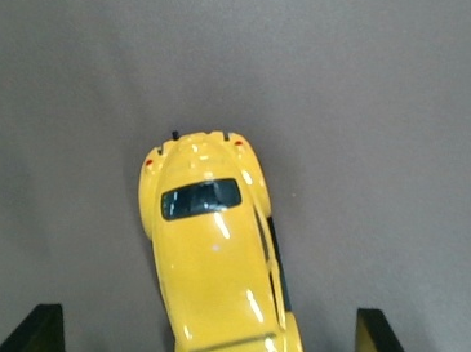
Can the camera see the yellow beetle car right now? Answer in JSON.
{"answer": true}

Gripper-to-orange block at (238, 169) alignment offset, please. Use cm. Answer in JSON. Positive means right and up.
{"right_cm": null, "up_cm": null}

